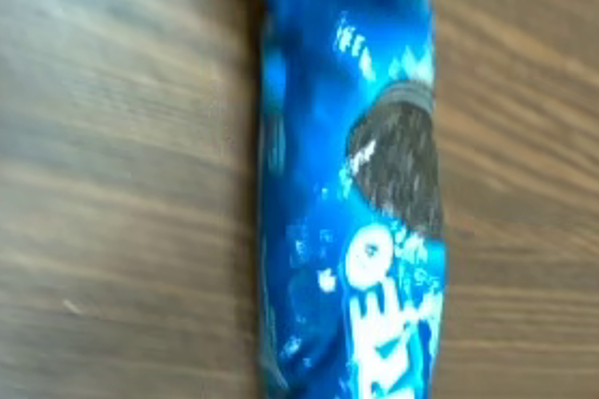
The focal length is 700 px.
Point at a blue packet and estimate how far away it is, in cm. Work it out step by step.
Pixel: (353, 252)
Edge pixels: (259, 243), (440, 240)
Size in pixels = sqrt((440 - 259)^2 + (243 - 240)^2) = 181 px
Physical size ≈ 5.1 cm
Distance = focal length * physical size / size in pixels = 700 * 5.1 / 181 = 19.7 cm
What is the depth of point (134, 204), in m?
0.186
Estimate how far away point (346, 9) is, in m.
0.171
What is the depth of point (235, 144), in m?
0.199
